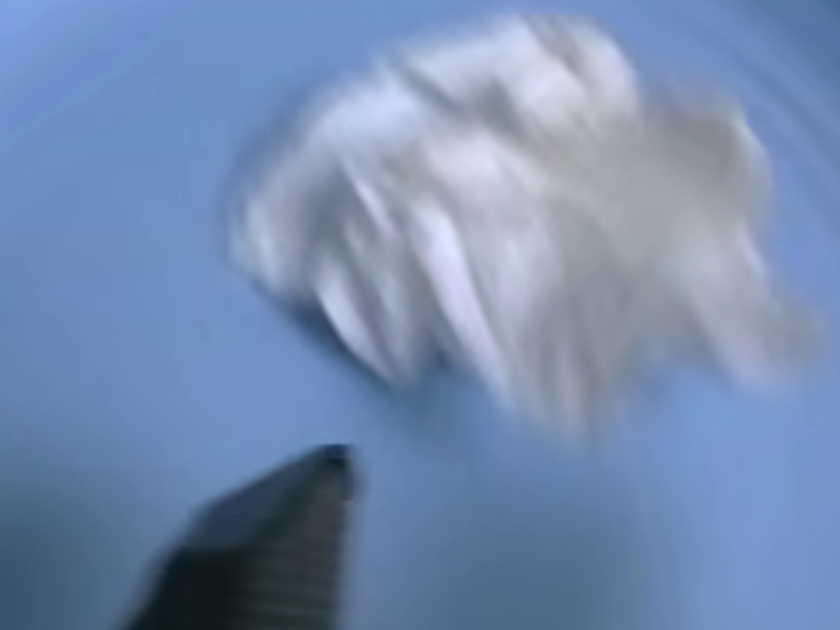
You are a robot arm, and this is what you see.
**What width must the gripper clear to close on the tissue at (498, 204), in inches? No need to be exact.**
That'd be about 3 in.

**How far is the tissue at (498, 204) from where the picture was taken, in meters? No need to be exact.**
About 0.21 m.

